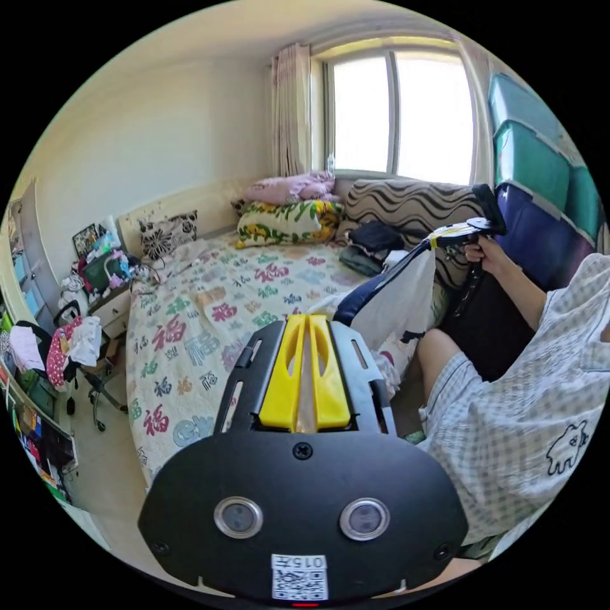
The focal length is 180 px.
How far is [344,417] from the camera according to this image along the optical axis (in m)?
0.061

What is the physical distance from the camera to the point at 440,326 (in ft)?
2.464

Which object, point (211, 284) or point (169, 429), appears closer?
point (169, 429)

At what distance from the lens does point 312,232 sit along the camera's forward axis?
1150mm

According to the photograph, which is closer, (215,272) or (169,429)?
(169,429)

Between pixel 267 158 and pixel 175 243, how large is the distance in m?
1.372

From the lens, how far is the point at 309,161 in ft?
4.209

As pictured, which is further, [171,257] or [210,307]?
[171,257]

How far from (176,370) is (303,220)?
110.1cm

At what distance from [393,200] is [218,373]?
4.021 ft

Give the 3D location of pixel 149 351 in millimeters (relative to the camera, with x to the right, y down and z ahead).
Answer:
(-654, 164, 558)

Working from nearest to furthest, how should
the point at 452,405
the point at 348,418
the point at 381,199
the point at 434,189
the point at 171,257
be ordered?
the point at 348,418, the point at 452,405, the point at 434,189, the point at 381,199, the point at 171,257

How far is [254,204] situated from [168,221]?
2.620ft

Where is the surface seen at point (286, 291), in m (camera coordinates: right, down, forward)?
(-0.094, -0.089, 0.804)

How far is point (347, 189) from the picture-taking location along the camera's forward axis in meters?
1.164

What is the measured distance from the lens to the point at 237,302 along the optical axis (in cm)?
76.4

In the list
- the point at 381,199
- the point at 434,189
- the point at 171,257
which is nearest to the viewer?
the point at 434,189

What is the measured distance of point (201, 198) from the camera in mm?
1378

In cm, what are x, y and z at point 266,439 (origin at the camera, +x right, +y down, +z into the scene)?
(-1.3, 4.1, 4.8)

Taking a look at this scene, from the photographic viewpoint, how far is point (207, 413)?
40.4 cm

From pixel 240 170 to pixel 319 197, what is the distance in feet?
3.692

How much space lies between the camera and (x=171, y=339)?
60.7 cm

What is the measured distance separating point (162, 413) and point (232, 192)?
198.5 cm
